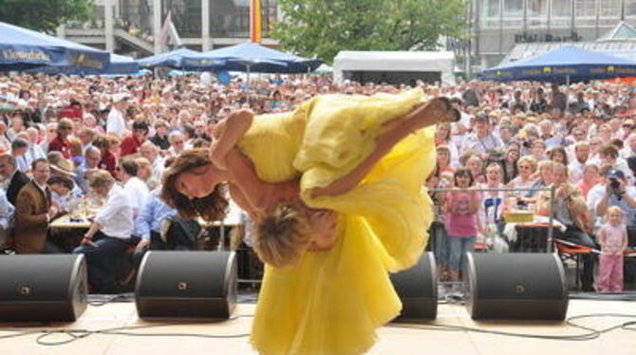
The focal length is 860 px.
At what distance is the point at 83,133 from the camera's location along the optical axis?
12.5 metres

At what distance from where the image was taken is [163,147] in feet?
46.1

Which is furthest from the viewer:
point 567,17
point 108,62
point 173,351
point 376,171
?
point 567,17

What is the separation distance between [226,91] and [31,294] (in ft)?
71.0

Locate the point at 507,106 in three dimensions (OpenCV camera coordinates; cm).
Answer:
(611, -228, 2778)

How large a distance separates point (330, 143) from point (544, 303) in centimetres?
373

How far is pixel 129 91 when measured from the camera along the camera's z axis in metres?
31.3

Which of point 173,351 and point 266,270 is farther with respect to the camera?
point 173,351

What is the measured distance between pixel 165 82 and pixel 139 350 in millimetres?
32852

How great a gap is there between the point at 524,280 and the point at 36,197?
16.7 feet

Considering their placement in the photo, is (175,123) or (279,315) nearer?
(279,315)

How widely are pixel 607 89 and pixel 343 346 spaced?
3413 cm

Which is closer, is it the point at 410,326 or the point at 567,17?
the point at 410,326

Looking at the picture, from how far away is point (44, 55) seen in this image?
12.9m

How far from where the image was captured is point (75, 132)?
13602 mm

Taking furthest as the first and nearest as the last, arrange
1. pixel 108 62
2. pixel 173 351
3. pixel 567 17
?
pixel 567 17 > pixel 108 62 > pixel 173 351

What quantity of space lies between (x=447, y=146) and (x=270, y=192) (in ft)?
24.3

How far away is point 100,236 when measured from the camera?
29.8ft

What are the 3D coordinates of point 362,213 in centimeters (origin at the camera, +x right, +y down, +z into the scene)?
(19, 16, 379)

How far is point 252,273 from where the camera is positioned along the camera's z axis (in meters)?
9.19

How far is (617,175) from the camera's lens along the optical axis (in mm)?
9836

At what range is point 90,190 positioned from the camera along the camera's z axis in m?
10.0

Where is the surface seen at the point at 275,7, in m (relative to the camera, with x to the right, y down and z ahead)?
(-3.59, -14.47, 73.06)
